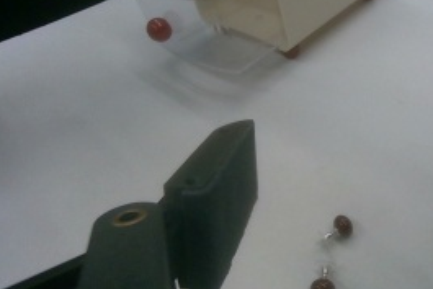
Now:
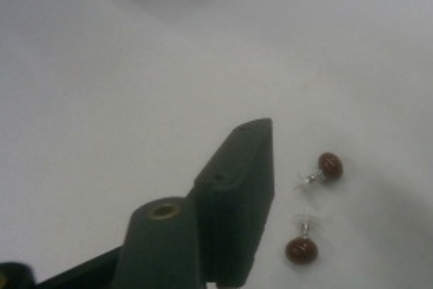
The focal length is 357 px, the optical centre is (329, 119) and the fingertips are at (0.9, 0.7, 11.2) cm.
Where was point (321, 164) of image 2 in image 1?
[336, 223]
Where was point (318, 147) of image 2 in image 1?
[333, 212]
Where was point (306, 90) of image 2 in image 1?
[322, 170]
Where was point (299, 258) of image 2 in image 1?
out of view
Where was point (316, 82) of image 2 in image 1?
[329, 165]
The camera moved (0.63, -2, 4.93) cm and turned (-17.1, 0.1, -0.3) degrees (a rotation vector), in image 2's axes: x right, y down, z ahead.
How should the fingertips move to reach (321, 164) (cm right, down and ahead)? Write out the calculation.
Same point in image 1: (336, 223)
Lens distortion: small
Corrected for the turn = (336, 223) rotated by (17.1, -0.1, 0.3) degrees = (335, 114)
Shift in y = 114 - 164 = -50 px
Pixels from centre = 114 - 119 = -5 px
Depth = (focal length · move down - pixels from centre · move ahead) / shift = (357 · (-2) - (-5) · 4.93) / (-50) = (-714 - (-24.65)) / (-50) = -689.35 / (-50) = 13.8 cm
Right of the camera = (x - centre x) · depth / focal length = (321 - 329) · 13.8 / 357 = -0.3 cm
Down from the camera = (y - centre y) · depth / focal length = (164 - 119) · 13.8 / 357 = 1.7 cm
From the fingertips = (right, down, depth) - fingertips = (-0.3, 1.7, 13.8) - (0.9, 0.7, 11.2) = (-1.2, 1.0, 2.6) cm
If I closed now, would that point be between the fingertips? no
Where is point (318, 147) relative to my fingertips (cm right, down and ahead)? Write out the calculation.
Same point in image 1: (333, 212)
Lens distortion: small
Corrected for the turn = (333, 212) rotated by (17.1, -0.1, 0.3) degrees = (332, 103)
Shift in y = 103 - 147 = -44 px
Pixels from centre = 103 - 119 = -16 px
Depth = (focal length · move down - pixels from centre · move ahead) / shift = (357 · (-2) - (-16) · 4.93) / (-44) = (-714 - (-78.88)) / (-44) = -635.12 / (-44) = 14.4 cm
Right of the camera = (x - centre x) · depth / focal length = (318 - 329) · 14.4 / 357 = -0.4 cm
Down from the camera = (y - centre y) · depth / focal length = (147 - 119) · 14.4 / 357 = 1.1 cm
From the fingertips = (right, down, depth) - fingertips = (-0.4, 1.1, 14.4) - (0.9, 0.7, 11.2) = (-1.3, 0.4, 3.2) cm
If I closed now, would that point be between the fingertips? no
